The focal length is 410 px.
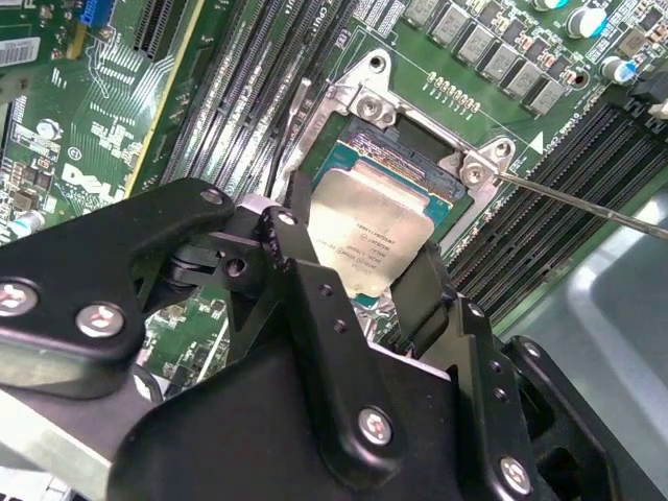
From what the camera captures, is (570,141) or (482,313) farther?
(570,141)

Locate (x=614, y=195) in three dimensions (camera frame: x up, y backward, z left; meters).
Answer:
(0.021, -0.159, -0.110)

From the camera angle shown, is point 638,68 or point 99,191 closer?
point 638,68

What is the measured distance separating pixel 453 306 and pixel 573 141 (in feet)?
0.265

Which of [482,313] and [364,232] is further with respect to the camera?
[364,232]

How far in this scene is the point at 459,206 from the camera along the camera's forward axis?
0.166 metres

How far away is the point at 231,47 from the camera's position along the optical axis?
5.41 inches

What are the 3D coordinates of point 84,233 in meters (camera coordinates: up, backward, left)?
(0.003, -0.073, 0.044)

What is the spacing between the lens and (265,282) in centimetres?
10.8

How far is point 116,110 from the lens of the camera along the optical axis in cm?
15.1

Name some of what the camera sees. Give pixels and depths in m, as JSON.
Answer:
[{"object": "retention lever", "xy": [585, 205], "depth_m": 0.115}, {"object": "cpu", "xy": [372, 229], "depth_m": 0.141}, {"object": "socket", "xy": [402, 145], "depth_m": 0.152}]

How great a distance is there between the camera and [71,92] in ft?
0.487

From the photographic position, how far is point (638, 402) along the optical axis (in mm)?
134

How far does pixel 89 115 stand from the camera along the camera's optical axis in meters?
0.152

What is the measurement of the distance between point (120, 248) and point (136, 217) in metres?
0.012

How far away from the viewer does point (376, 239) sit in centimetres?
14.3

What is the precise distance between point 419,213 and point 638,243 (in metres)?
0.099

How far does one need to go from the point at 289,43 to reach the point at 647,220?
154 mm
